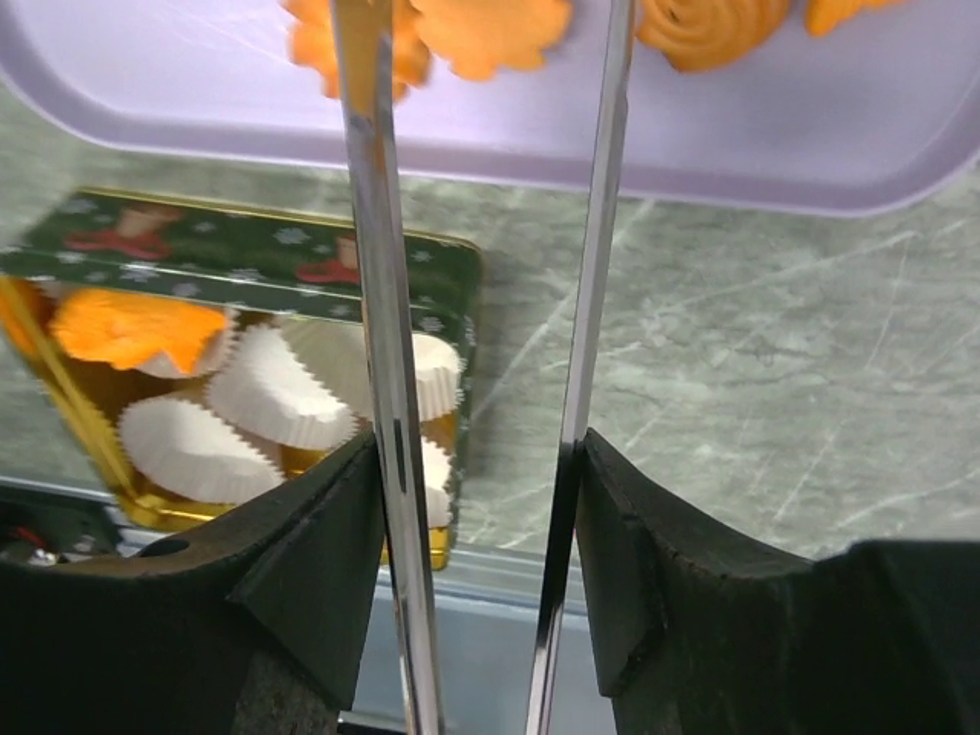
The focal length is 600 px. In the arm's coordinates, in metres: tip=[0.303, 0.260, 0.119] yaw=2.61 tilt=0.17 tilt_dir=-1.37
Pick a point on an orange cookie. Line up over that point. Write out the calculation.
Orange cookie: pixel (481, 37)
Going straight down, the gripper lands at: (521, 224)
Offset right in the picture: about -0.009 m
Offset up in the picture: about 0.069 m
Picture right, in the arm's axes = (cos(yaw), sin(yaw)) = (cos(2.61), sin(2.61)) = (-0.862, 0.507)
Picture up, in the arm's axes = (-sin(yaw), cos(yaw)) = (-0.507, -0.862)
Move = offset right * picture right + offset up * picture up = -0.009 * (-0.862, 0.507) + 0.069 * (-0.507, -0.862) = (-0.027, -0.064) m
Target = tip + move = (0.303, 0.260) + (-0.027, -0.064) = (0.276, 0.196) m
Length of the move = sqrt((-0.027)^2 + (-0.064)^2) = 0.069 m
Lined up already (within 0.02 m)? 0.069 >= 0.02, so no
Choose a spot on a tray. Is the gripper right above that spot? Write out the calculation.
Tray: pixel (849, 123)
Going straight down, the gripper lands at: (521, 224)
Offset right in the picture: about 0.101 m
Offset up in the picture: about 0.043 m
Picture right, in the arm's axes = (cos(yaw), sin(yaw)) = (cos(2.61), sin(2.61)) = (-0.862, 0.507)
Picture up, in the arm's axes = (-sin(yaw), cos(yaw)) = (-0.507, -0.862)
Move = offset right * picture right + offset up * picture up = 0.101 * (-0.862, 0.507) + 0.043 * (-0.507, -0.862) = (-0.109, 0.014) m
Target = tip + move = (0.303, 0.260) + (-0.109, 0.014) = (0.194, 0.274) m
Length of the move = sqrt((-0.109)^2 + 0.014^2) = 0.110 m
Lined up (within 0.02 m)? 0.110 >= 0.02, so no
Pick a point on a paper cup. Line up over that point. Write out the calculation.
Paper cup: pixel (264, 391)
Going straight down, the gripper lands at: (521, 224)
Offset right in the picture: about -0.115 m
Offset up in the picture: about -0.082 m
Picture right, in the arm's axes = (cos(yaw), sin(yaw)) = (cos(2.61), sin(2.61)) = (-0.862, 0.507)
Picture up, in the arm's axes = (-sin(yaw), cos(yaw)) = (-0.507, -0.862)
Move = offset right * picture right + offset up * picture up = -0.115 * (-0.862, 0.507) + (-0.082) * (-0.507, -0.862) = (0.141, 0.012) m
Target = tip + move = (0.303, 0.260) + (0.141, 0.012) = (0.444, 0.272) m
Length of the move = sqrt(0.141^2 + 0.012^2) = 0.142 m
Lined up already (within 0.02 m)? 0.142 >= 0.02, so no
